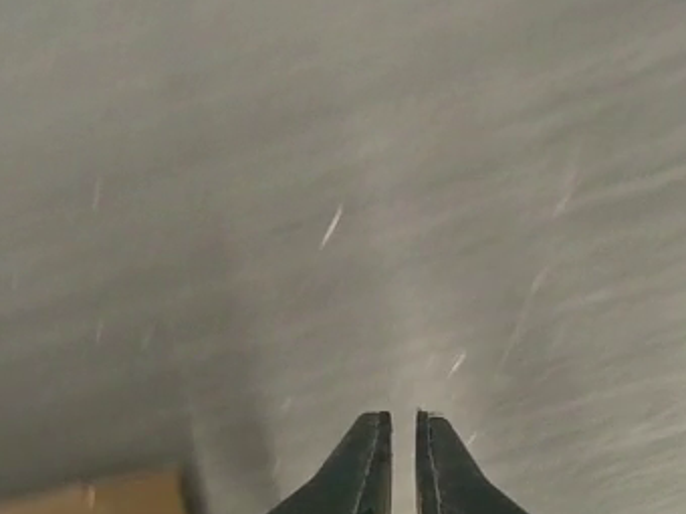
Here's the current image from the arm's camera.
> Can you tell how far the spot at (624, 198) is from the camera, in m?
About 0.292m from the camera.
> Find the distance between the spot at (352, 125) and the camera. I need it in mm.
That's 322mm.
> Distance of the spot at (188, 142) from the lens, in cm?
The depth is 33.8cm.
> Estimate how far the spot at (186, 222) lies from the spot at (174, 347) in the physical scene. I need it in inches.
I get 2.0in.
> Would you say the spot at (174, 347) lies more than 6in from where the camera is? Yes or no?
yes
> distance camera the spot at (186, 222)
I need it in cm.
The spot at (186, 222) sits about 33.3cm away.
